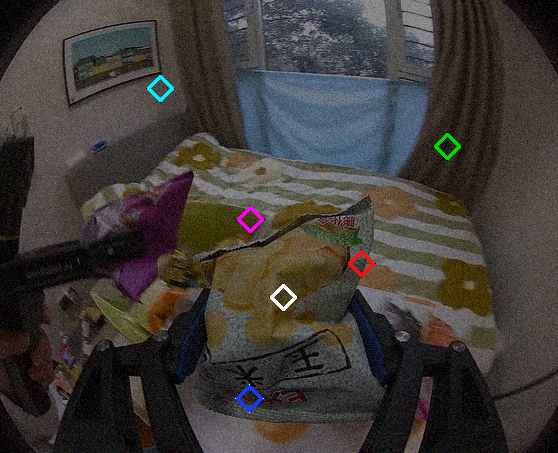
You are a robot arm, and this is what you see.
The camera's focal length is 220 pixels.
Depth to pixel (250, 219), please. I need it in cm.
41.6 centimeters
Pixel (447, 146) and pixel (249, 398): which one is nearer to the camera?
pixel (249, 398)
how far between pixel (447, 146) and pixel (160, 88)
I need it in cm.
191.3 centimeters
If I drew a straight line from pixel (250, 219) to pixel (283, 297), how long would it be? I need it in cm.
34.4 centimeters
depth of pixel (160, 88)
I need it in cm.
106.5 centimeters
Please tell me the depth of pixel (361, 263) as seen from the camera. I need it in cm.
9.5 centimeters
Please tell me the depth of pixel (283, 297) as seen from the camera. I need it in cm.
8.1 centimeters
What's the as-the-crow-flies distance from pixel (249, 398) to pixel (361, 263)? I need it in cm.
9.0 centimeters
